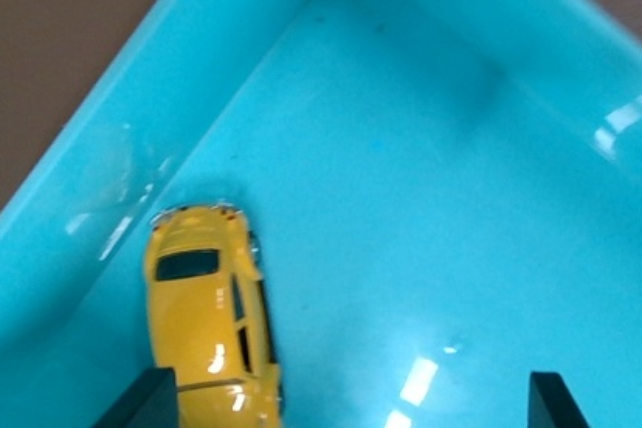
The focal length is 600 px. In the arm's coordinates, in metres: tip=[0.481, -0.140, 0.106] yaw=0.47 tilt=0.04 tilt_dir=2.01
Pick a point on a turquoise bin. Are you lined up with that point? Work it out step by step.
Turquoise bin: pixel (489, 194)
Going straight down, the gripper lands at: (371, 279)
Gap right in the image ≈ 0.053 m
Gap up in the image ≈ 0.039 m
Image right, in the arm's axes = (cos(yaw), sin(yaw)) = (cos(0.47), sin(0.47)) = (0.892, 0.453)
Image up, in the arm's axes = (-sin(yaw), cos(yaw)) = (-0.453, 0.892)
Move = gap right · image right + gap up · image up = 0.053 · (0.892, 0.453) + 0.039 · (-0.453, 0.892) = (0.030, 0.059) m
Target = tip + move = (0.481, -0.140) + (0.030, 0.059) = (0.511, -0.081) m
Length of the move = √(0.030² + 0.059²) = 0.066 m
Lined up (within 0.02 m)? 0.066 ≥ 0.02, so no
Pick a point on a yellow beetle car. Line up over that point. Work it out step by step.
Yellow beetle car: pixel (205, 304)
Going straight down, the gripper lands at: (371, 279)
Gap right in the image ≈ -0.065 m
Gap up in the image ≈ 0.000 m
Image right, in the arm's axes = (cos(yaw), sin(yaw)) = (cos(0.47), sin(0.47)) = (0.892, 0.453)
Image up, in the arm's axes = (-sin(yaw), cos(yaw)) = (-0.453, 0.892)
Move = gap right · image right + gap up · image up = -0.065 · (0.892, 0.453) + 0.000 · (-0.453, 0.892) = (-0.058, -0.029) m
Target = tip + move = (0.481, -0.140) + (-0.058, -0.029) = (0.423, -0.169) m
Length of the move = √((-0.058)² + (-0.029)²) = 0.065 m
Lined up before the move (within 0.02 m)? 0.065 ≥ 0.02, so no
